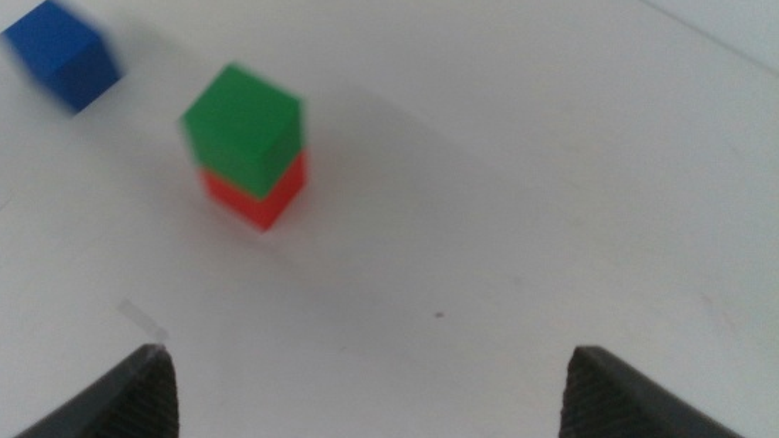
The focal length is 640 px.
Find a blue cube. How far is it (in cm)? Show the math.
Pixel: (60, 53)
Endpoints: (33, 79), (94, 28)
Span in pixels = √((94 − 33)² + (79 − 28)²) = 80 px
True span ≈ 5.4 cm
Depth = focal length × true span / span in pixels = 640 × 5.4 / 80 = 43.2 cm
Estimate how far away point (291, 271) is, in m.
0.432
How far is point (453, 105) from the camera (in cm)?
49.3
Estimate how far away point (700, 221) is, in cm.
46.1
